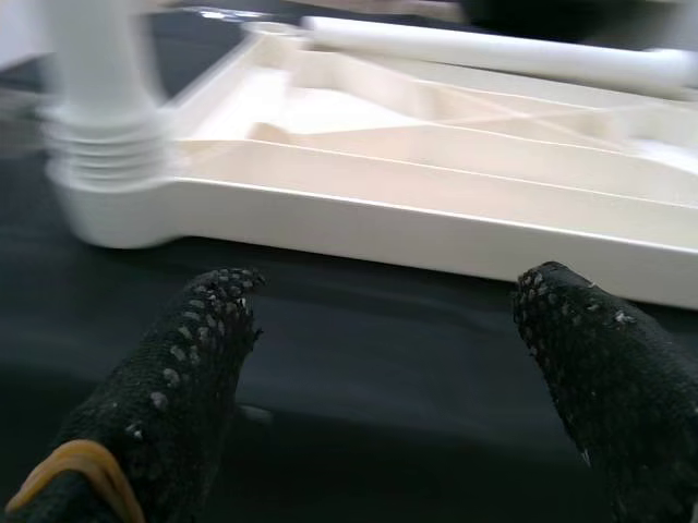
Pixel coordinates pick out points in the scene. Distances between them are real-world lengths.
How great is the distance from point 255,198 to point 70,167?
3.01 inches

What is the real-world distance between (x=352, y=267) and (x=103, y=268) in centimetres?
10.7

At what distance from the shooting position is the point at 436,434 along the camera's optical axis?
0.150 meters

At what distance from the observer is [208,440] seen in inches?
2.74

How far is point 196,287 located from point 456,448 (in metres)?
0.109

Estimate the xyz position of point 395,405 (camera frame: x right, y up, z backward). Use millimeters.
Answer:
(16, -52, -156)

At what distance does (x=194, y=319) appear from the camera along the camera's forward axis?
0.073 metres

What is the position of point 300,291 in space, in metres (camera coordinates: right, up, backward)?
(-0.021, -0.014, -0.189)

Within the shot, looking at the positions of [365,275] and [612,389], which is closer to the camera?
[612,389]

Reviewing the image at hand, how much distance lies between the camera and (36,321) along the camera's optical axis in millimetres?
163

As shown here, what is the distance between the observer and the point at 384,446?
0.490 feet

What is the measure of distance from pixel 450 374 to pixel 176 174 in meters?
0.139

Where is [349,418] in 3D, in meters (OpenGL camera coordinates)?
(0.000, -0.055, -0.151)

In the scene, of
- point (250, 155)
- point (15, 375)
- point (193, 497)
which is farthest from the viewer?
point (250, 155)

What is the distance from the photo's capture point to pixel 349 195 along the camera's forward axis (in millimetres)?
219

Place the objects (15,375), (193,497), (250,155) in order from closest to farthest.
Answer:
(193,497) < (15,375) < (250,155)

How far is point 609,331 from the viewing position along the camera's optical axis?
7.2 centimetres

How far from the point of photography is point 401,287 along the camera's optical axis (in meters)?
0.199

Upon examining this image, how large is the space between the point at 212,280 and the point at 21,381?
11.4cm

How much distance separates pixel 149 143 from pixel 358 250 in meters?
0.099

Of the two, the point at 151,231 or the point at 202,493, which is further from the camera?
the point at 151,231

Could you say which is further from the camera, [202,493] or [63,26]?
[63,26]

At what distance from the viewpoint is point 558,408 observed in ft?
0.269
